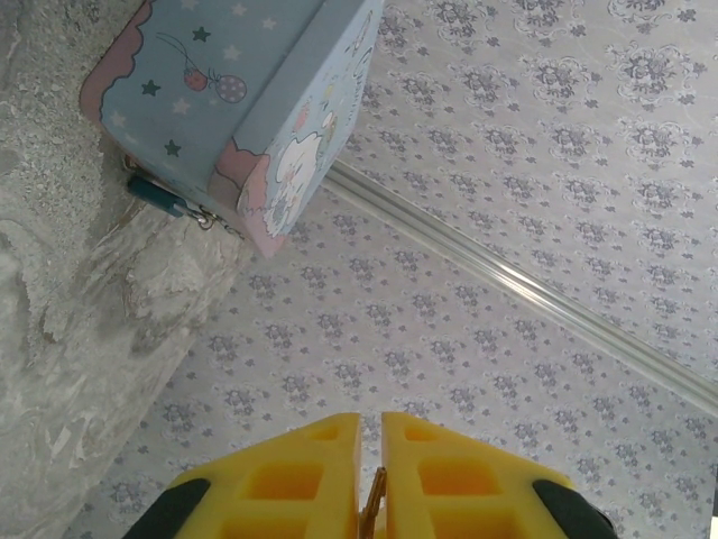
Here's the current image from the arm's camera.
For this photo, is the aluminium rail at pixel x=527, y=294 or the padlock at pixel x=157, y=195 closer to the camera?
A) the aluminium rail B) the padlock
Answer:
B) the padlock
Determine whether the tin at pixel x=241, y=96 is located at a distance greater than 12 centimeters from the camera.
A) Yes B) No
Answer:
A) Yes
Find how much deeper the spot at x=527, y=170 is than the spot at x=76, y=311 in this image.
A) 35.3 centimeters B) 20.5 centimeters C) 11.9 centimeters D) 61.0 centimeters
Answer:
A) 35.3 centimeters
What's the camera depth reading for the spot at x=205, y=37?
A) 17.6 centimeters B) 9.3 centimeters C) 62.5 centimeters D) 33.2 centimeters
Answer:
A) 17.6 centimeters
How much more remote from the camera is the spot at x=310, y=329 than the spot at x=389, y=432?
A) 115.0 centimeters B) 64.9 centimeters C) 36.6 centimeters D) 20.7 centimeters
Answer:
B) 64.9 centimeters
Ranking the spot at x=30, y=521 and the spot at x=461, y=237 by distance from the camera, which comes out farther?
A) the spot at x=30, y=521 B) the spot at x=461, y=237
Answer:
B) the spot at x=461, y=237
